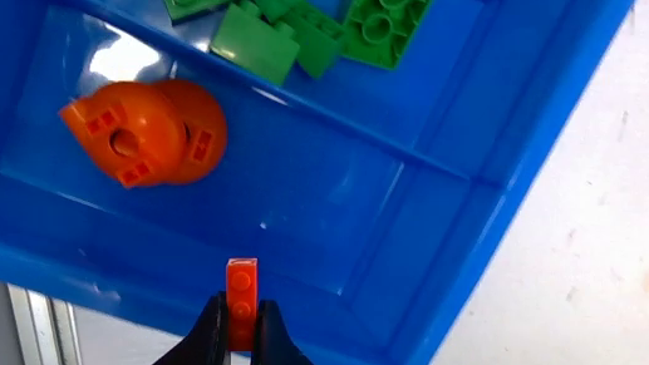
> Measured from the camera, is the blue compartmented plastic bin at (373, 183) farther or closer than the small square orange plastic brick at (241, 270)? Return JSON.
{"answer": "farther"}
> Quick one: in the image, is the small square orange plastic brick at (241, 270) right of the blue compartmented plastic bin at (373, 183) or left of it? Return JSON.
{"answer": "left"}
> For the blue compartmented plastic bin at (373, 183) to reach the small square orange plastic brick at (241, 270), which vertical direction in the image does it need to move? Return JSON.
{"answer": "down"}
